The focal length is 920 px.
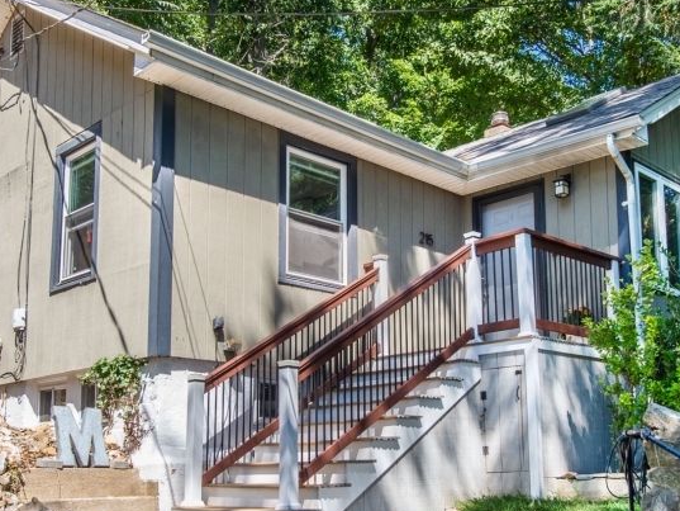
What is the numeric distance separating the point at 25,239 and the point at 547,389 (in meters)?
6.23

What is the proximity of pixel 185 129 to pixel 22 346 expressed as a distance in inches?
136

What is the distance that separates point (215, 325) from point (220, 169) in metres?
1.59

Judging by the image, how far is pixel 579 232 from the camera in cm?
1082

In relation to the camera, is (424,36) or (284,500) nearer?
(284,500)

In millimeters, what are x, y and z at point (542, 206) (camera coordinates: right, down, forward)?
(2492, -607, 11261)

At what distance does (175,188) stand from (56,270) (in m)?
2.23

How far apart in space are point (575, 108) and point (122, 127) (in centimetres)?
691

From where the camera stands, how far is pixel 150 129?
896 centimetres

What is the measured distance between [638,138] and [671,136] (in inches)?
84.8

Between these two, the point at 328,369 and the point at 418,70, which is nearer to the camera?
the point at 328,369

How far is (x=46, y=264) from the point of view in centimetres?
1041

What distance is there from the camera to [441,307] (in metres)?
10.6

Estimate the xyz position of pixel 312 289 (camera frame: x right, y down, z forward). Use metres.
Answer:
(-0.30, 0.37, 10.04)

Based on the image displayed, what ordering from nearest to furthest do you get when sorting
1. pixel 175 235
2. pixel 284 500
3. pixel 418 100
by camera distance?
pixel 284 500
pixel 175 235
pixel 418 100

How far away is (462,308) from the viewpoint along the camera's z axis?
9.97 metres

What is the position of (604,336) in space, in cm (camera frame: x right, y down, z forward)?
(247, 75, 855)

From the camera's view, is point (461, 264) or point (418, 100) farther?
point (418, 100)

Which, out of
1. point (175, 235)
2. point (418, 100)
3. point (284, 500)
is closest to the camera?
point (284, 500)

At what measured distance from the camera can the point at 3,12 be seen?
11772 millimetres

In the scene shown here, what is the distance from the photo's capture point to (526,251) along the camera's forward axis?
8909 mm

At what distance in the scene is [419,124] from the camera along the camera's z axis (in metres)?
22.1

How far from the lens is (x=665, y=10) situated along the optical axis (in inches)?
685
